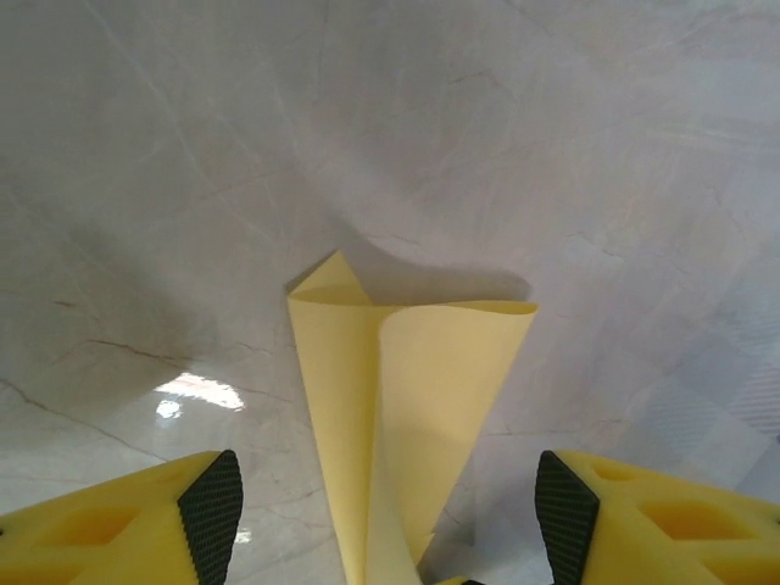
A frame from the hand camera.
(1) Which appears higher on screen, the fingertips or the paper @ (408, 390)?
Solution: The paper @ (408, 390) is higher in the photo.
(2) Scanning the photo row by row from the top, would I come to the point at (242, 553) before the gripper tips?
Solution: No.
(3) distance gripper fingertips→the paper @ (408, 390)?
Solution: About 0.049 m straight-line.
